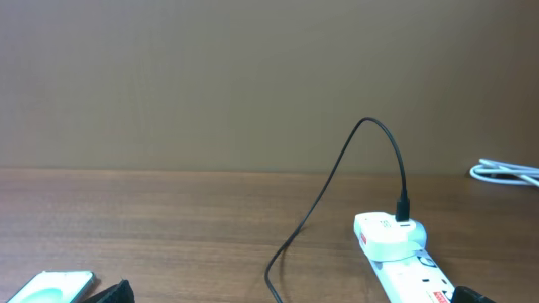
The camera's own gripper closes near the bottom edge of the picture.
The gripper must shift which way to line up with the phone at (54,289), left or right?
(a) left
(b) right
a
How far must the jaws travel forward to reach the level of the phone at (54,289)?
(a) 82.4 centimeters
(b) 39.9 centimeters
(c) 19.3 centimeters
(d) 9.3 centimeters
c
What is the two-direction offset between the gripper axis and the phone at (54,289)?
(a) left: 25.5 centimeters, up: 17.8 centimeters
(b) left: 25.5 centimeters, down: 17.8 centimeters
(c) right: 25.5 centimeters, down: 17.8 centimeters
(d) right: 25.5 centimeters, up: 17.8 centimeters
b
